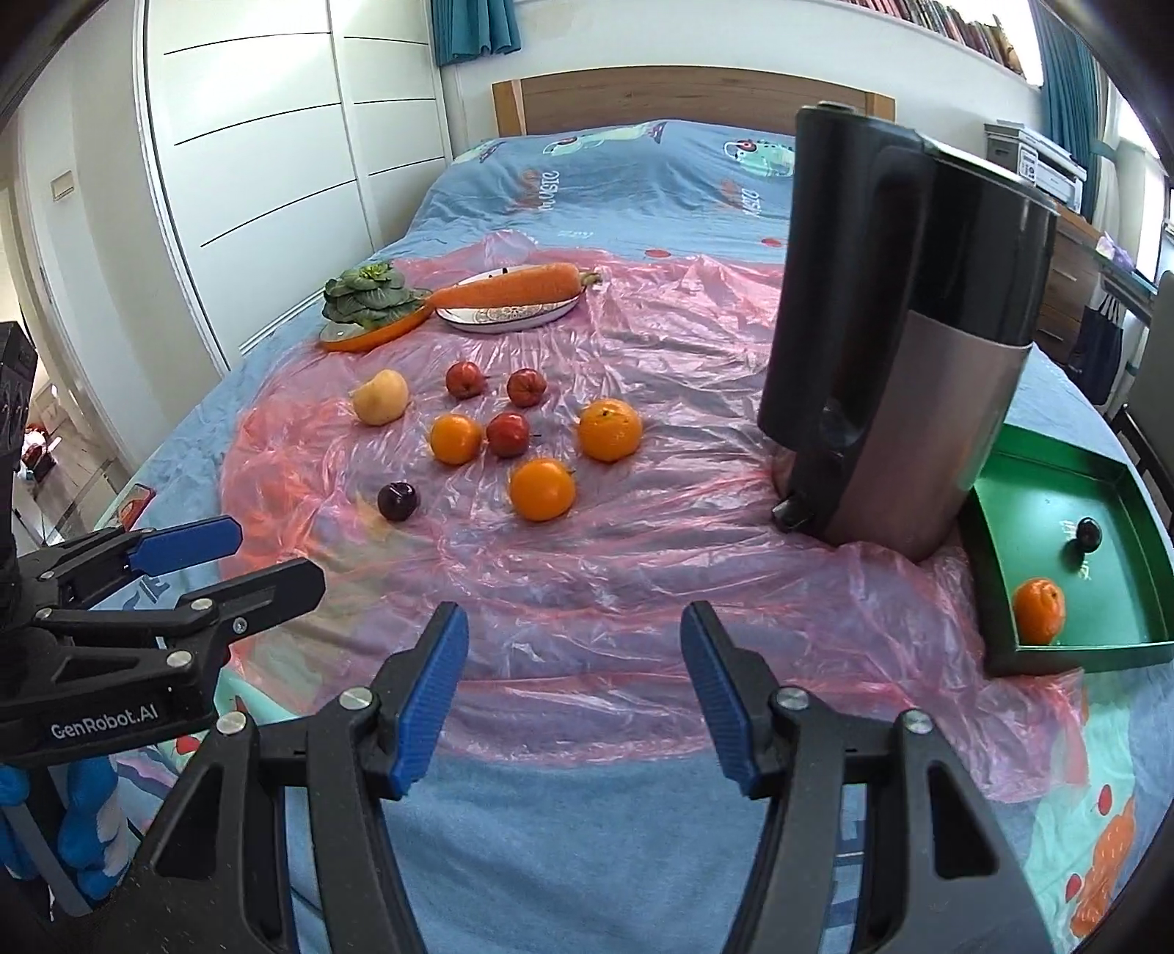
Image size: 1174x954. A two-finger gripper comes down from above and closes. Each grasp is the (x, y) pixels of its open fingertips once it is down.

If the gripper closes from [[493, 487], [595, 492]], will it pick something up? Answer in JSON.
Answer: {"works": true}

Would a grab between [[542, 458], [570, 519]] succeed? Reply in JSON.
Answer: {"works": true}

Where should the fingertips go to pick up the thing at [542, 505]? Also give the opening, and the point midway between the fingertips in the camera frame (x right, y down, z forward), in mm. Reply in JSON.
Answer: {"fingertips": [[512, 461], [579, 524]], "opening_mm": 75, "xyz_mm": [-20, -2, 286]}

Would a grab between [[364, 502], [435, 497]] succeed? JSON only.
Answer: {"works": true}

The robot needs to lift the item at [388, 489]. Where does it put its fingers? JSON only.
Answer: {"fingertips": [[356, 505], [444, 495]]}

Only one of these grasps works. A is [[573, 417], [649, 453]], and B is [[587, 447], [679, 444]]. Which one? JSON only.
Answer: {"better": "A", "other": "slips"}

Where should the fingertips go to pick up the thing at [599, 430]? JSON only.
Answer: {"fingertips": [[564, 438], [656, 431]]}

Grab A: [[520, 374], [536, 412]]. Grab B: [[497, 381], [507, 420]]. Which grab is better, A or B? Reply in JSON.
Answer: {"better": "A", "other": "slips"}

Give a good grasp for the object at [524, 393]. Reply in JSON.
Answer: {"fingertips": [[500, 391], [555, 393]]}

